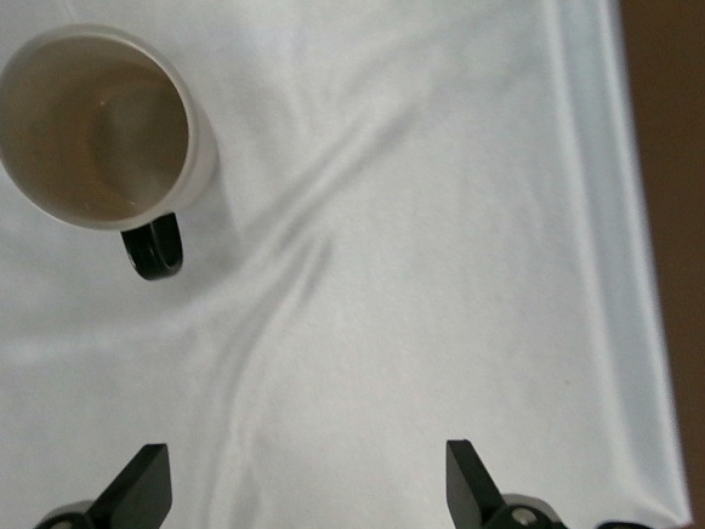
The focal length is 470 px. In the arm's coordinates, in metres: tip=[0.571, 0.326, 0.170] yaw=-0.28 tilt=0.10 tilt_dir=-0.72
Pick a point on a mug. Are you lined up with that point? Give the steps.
Mug: at (95, 123)
Spot straight below the gripper: (300, 324)
Offset right in the picture ≈ -0.124 m
Offset up in the picture ≈ 0.136 m
Picture right, in the arm's axes = (cos(yaw), sin(yaw)) = (cos(-0.28), sin(-0.28)) = (0.961, -0.276)
Picture up, in the arm's axes = (-sin(yaw), cos(yaw)) = (0.276, 0.961)
Move = offset right * picture right + offset up * picture up = -0.124 * (0.961, -0.276) + 0.136 * (0.276, 0.961) = (-0.082, 0.165) m
Goal = tip + move = (0.571, 0.326) + (-0.082, 0.165) = (0.489, 0.491) m
Length of the move = sqrt((-0.082)^2 + 0.165^2) = 0.184 m
Lined up (within 0.02 m)? 0.184 >= 0.02, so no
